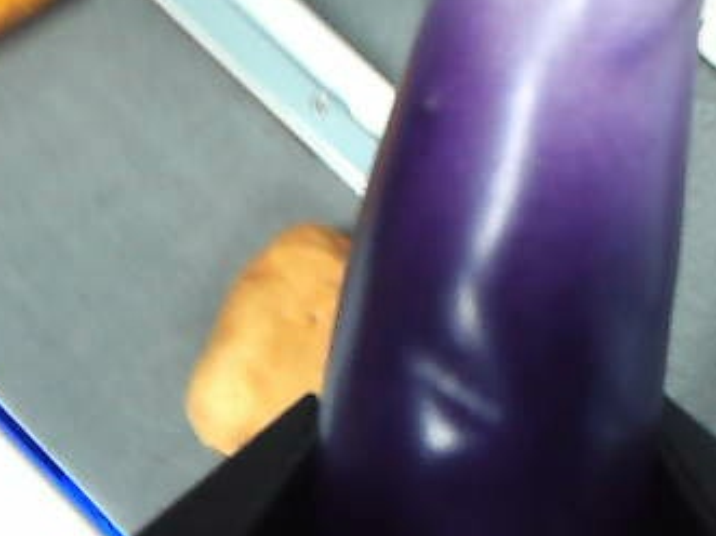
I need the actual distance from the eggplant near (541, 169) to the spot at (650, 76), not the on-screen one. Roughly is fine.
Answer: About 15 millimeters
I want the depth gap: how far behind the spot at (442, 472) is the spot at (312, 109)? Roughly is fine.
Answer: About 338 millimeters
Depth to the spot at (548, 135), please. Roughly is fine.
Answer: About 89 millimeters
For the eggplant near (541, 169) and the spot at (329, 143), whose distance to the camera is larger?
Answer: The spot at (329, 143)
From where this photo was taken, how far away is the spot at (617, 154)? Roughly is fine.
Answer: About 90 millimeters
